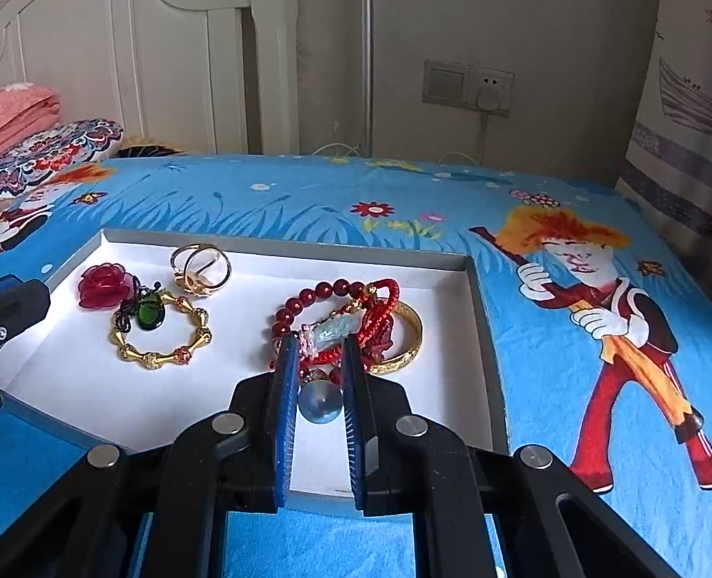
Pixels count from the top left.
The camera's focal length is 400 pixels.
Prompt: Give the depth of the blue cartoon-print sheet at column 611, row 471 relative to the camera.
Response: Around 168 mm.

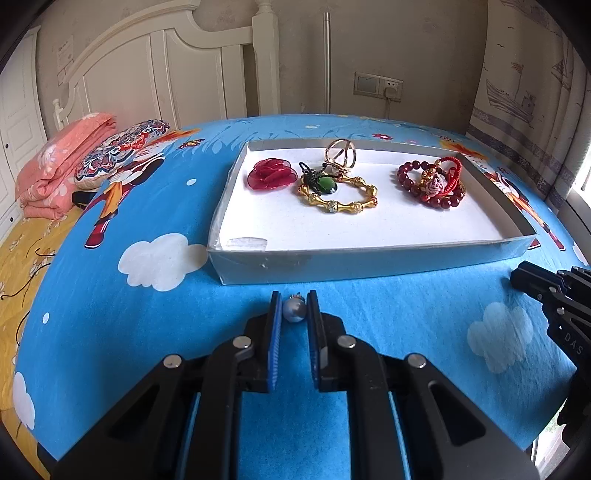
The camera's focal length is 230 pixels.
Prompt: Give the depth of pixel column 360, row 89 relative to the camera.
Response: Around 640 mm.

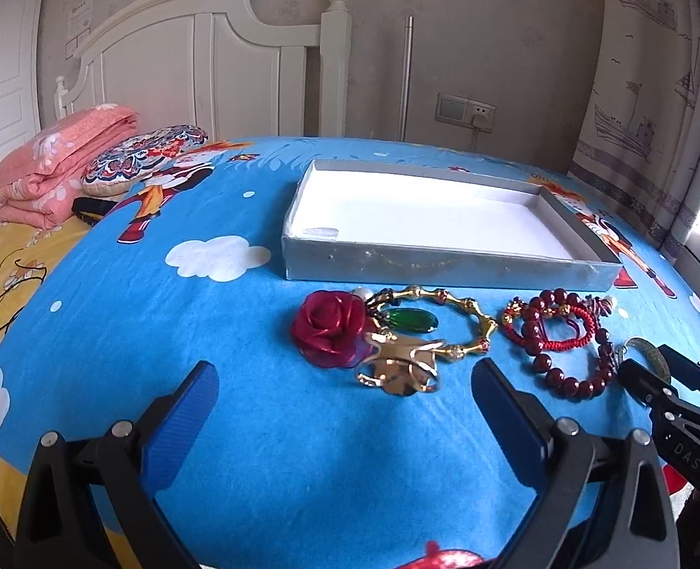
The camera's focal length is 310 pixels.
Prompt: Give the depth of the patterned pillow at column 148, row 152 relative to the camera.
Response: Around 539 mm.

